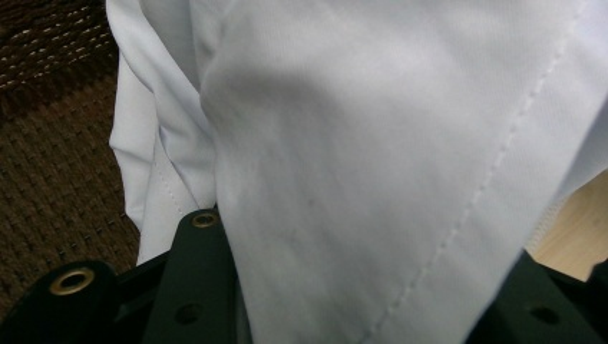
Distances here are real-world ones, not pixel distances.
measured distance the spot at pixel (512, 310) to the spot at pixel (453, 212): 21 millimeters
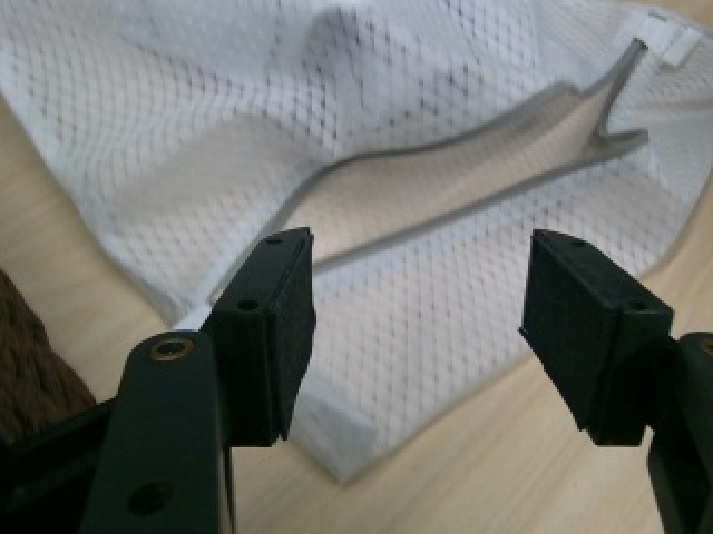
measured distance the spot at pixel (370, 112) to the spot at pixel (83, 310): 135 millimeters
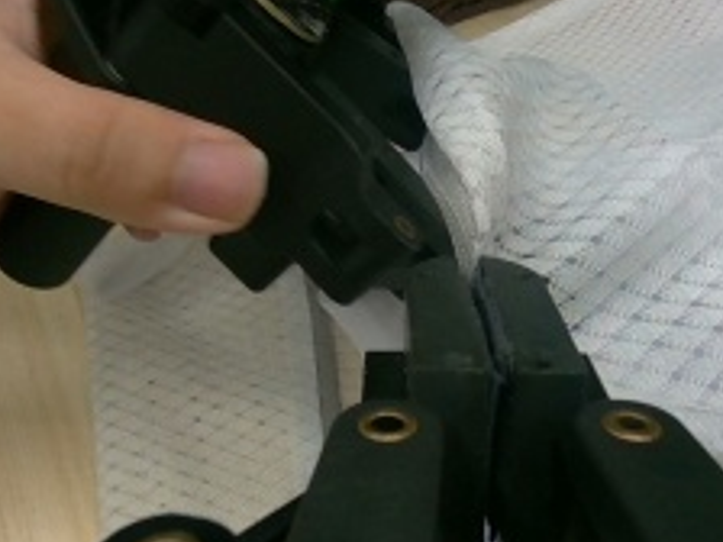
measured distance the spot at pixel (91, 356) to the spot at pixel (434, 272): 171 millimeters
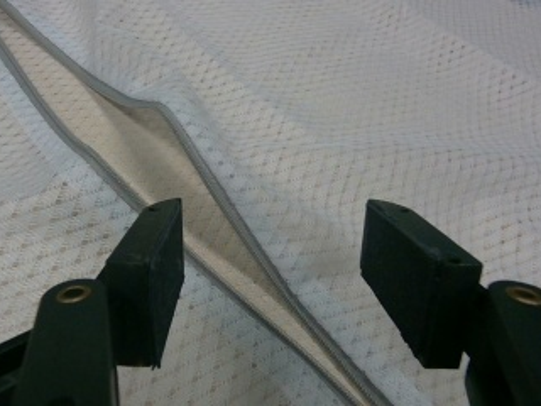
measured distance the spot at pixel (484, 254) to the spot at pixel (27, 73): 238 millimeters
